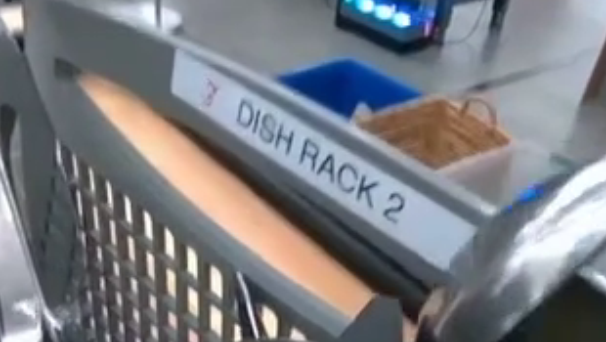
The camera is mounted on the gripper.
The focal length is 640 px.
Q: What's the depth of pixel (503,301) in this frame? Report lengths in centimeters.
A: 7 centimeters
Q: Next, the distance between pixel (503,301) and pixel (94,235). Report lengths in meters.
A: 0.18 meters
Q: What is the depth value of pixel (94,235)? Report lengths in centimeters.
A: 22 centimeters
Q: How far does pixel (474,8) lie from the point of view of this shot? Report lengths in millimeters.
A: 3799 millimeters
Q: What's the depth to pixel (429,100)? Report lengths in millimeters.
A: 2101 millimeters
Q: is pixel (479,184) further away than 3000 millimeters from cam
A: no
